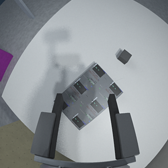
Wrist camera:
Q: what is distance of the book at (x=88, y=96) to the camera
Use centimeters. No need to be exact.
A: Depth: 26 centimeters.
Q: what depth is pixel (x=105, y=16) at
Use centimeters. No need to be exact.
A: It's roughly 30 centimeters from the lens.
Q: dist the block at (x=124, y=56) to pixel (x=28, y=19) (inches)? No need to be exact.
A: Somewhere around 77 inches.
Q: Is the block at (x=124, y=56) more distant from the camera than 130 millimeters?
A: Yes
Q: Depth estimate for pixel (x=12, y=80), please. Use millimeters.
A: The camera is 310 millimeters from pixel (x=12, y=80).
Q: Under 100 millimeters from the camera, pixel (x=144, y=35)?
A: No
